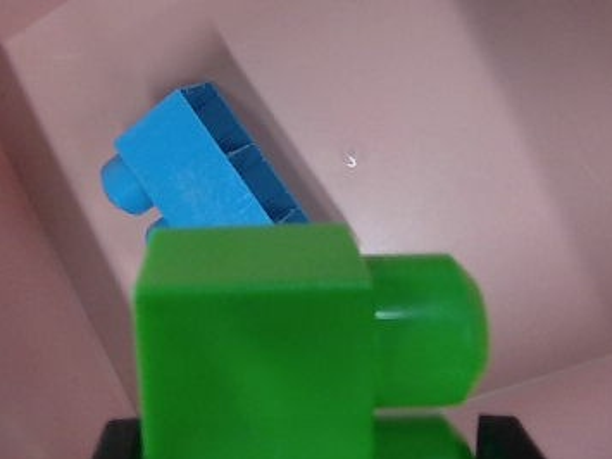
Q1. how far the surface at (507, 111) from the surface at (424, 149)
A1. ~0.033m

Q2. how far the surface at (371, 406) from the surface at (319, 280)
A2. ~0.022m

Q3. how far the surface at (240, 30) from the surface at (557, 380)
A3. ~0.182m

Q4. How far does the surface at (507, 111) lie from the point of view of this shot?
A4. Approximately 0.295m.

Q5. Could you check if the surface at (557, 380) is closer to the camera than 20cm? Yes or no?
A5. No.

